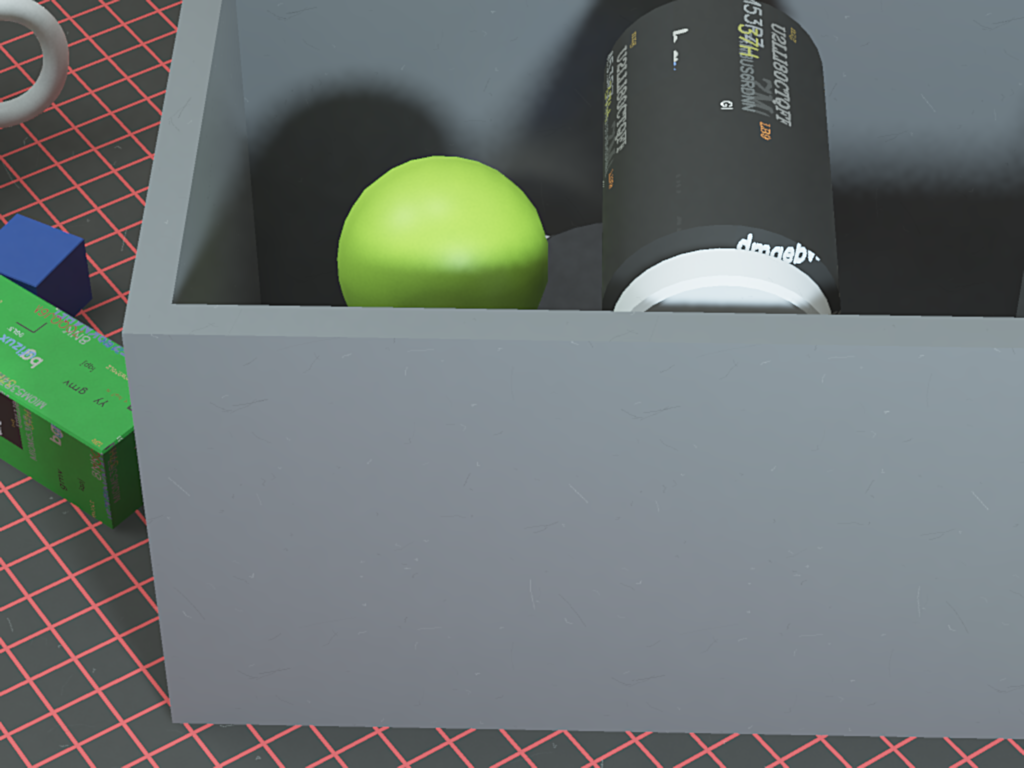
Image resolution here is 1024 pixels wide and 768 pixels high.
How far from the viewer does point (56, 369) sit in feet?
3.198

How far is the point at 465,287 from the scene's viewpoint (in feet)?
2.797

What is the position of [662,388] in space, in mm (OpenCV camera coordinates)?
(43, 1, 803)

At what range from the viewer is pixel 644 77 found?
87.4 centimetres

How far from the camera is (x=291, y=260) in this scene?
1023 mm

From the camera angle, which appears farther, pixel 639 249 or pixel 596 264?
pixel 596 264

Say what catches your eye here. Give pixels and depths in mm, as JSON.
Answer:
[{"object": "jar", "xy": [717, 165], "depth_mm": 833}]

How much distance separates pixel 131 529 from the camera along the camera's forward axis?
38.28 inches

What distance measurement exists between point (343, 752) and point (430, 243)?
0.558 ft

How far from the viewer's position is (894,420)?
2.655ft

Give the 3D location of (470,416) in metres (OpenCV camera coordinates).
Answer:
(-0.012, 0.009, 0.812)

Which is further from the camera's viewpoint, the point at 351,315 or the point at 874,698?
the point at 874,698

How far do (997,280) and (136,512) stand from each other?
317mm

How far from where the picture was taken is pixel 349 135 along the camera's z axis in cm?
98.2

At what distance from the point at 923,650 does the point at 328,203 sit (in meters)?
0.272

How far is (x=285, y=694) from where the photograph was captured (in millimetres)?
900

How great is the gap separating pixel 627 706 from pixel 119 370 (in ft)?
0.706

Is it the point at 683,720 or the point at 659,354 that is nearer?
the point at 659,354
